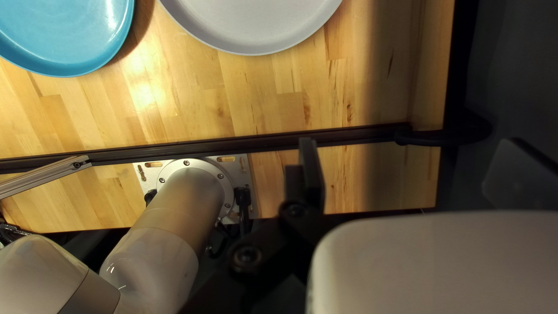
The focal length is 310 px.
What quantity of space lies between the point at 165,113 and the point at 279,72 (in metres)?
0.18

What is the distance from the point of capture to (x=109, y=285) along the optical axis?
259 millimetres

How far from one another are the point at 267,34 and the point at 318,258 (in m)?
0.36

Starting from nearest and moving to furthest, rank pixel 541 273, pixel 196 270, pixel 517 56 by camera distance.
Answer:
pixel 541 273
pixel 196 270
pixel 517 56

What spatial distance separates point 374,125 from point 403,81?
0.230 ft

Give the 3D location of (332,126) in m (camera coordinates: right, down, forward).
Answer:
(0.082, -0.041, 0.445)

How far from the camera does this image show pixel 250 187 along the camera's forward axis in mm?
501

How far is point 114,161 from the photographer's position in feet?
1.59

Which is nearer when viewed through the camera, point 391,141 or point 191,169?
point 391,141

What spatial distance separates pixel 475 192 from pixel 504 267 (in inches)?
19.40

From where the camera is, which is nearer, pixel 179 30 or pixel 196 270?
pixel 196 270

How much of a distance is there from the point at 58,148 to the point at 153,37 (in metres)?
0.26

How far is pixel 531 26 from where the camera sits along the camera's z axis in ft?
1.19

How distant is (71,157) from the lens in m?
0.47

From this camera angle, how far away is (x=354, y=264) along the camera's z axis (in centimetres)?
6.8

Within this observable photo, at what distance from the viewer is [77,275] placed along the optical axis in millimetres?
243

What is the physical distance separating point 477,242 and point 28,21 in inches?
21.29

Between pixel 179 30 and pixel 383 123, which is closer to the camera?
pixel 179 30

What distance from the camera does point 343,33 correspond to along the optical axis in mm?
387

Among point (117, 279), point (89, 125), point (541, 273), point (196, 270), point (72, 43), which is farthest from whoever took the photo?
point (89, 125)

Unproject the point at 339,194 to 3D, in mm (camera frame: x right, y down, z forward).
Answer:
(102, 63, 494)

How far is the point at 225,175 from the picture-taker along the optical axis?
1.595ft

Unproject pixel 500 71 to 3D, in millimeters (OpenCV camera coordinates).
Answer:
(301, -112, 413)
